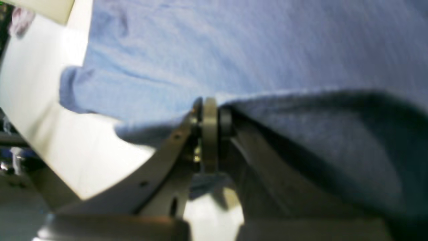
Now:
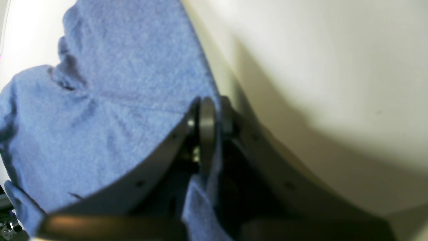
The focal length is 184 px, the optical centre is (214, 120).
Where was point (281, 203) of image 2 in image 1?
on the gripper
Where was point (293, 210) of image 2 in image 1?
on the gripper
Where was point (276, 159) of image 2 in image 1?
on the gripper
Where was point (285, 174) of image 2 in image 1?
on the gripper
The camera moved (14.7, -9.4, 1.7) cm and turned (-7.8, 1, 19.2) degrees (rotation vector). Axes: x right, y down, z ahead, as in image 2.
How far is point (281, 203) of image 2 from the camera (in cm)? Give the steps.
In image 1: it moves with the camera, so can't triangulate
Estimated depth ≈ 5.2 cm
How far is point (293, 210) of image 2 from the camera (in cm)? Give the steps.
In image 1: it moves with the camera, so can't triangulate
Estimated depth ≈ 4.8 cm
